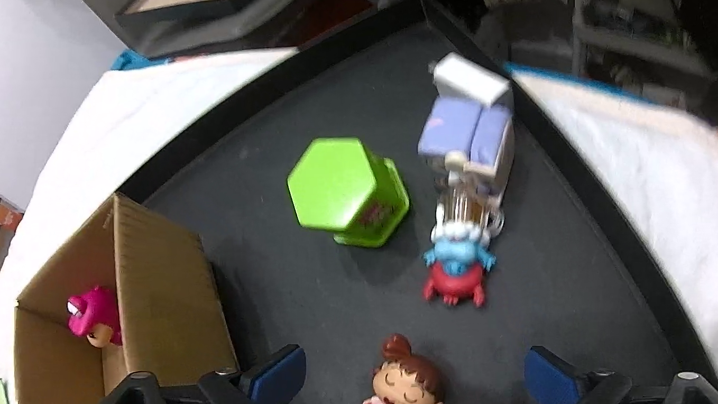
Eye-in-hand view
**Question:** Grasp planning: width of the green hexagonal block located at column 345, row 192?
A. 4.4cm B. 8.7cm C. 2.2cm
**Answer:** A

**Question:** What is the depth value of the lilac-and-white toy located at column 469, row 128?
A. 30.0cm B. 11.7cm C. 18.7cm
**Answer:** C

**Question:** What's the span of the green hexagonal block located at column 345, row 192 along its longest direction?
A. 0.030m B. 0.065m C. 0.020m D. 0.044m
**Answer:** B

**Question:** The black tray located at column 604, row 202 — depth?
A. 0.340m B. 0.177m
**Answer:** B

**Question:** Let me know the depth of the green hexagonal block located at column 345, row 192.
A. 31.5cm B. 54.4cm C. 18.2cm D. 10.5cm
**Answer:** C

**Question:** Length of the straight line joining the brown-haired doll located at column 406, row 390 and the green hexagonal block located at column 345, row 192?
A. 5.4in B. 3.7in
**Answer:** B

